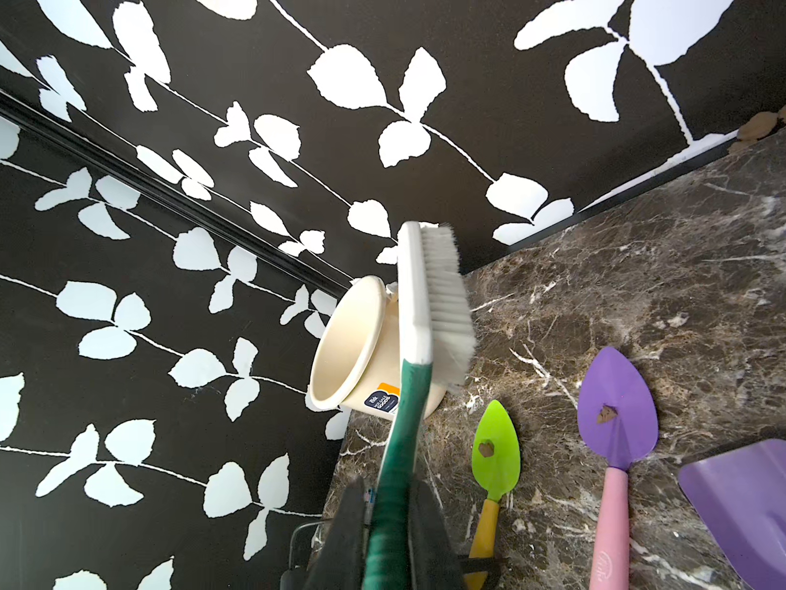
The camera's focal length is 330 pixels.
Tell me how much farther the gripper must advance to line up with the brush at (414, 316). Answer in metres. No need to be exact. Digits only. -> 0.05
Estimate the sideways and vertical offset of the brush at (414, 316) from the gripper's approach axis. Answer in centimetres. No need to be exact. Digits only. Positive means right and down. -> 1, -3
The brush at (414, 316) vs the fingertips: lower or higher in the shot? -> higher
